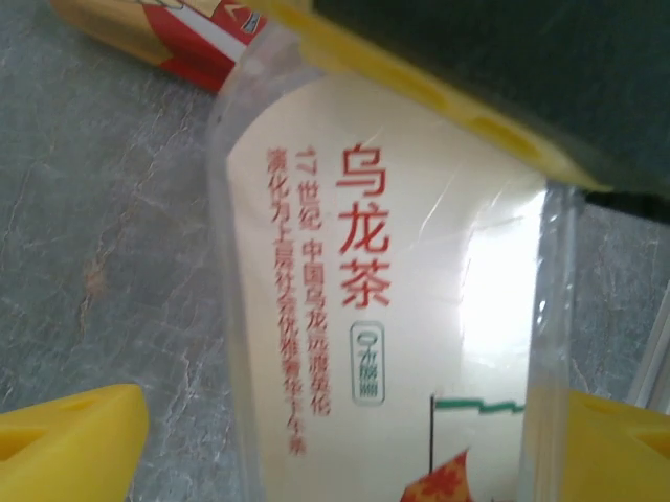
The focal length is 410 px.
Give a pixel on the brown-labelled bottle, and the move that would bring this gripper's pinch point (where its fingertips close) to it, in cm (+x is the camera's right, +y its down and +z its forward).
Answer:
(419, 272), offset (1.1, -3.2, -3.6)

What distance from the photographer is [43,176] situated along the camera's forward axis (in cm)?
26.1

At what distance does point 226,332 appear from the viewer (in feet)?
0.86

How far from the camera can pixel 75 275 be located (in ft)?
0.81

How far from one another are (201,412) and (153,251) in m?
0.10

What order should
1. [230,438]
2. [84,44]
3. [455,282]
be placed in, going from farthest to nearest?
[84,44], [230,438], [455,282]

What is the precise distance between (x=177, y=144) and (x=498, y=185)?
278mm

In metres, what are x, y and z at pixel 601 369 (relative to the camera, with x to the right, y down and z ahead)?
(0.216, 0.094, 0.324)

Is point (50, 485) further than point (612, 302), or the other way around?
point (612, 302)

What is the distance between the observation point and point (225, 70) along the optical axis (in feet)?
0.89

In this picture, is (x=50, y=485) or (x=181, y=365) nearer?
(x=50, y=485)

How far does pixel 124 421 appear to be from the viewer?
0.276ft

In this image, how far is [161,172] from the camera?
28.1cm

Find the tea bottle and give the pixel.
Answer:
[397, 314]

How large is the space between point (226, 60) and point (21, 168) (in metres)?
0.15

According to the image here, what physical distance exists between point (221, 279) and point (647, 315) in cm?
35.7

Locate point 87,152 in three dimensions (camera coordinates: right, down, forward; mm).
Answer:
(-162, -67, 272)

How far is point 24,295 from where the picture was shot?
239 mm

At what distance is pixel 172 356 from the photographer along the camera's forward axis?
249 millimetres
